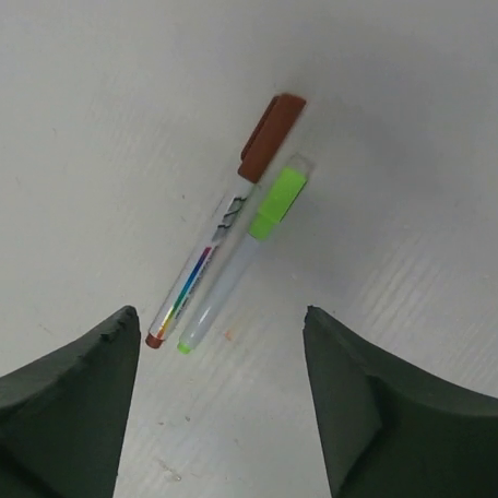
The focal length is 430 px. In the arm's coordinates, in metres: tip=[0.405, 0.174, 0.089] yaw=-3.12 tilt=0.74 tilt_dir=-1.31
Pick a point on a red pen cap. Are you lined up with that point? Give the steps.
Red pen cap: pixel (284, 109)
Spot straight below the gripper: (251, 279)
Gap right in the image ~ 0.016 m
Gap up in the image ~ 0.078 m
Image right, in the arm's axes = (cos(yaw), sin(yaw)) = (cos(-3.12), sin(-3.12)) = (-1.000, -0.022)
Image up, in the arm's axes = (-sin(yaw), cos(yaw)) = (0.022, -1.000)
Move = gap right * image right + gap up * image up = 0.016 * (-1.000, -0.022) + 0.078 * (0.022, -1.000) = (-0.014, -0.078) m
Goal = tip + move = (0.405, 0.174) + (-0.014, -0.078) = (0.391, 0.096) m
Distance to move = sqrt((-0.014)**2 + (-0.078)**2) = 0.079 m
Lined up (within 0.02 m)? 0.079 >= 0.02, so no
